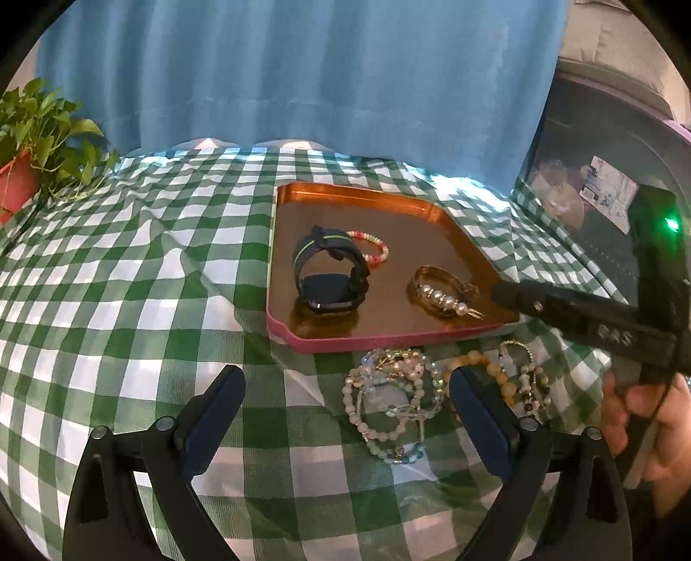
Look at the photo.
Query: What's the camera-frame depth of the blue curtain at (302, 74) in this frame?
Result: I'd say 38.5 centimeters.
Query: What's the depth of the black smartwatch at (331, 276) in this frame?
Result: I'd say 21.9 centimeters.
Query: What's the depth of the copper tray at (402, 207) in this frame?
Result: I'd say 38.9 centimeters.
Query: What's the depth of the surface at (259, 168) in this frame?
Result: I'd say 41.1 centimeters.
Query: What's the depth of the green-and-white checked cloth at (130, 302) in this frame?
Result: I'd say 17.3 centimeters.
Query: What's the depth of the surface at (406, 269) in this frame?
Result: I'd say 28.1 centimeters.
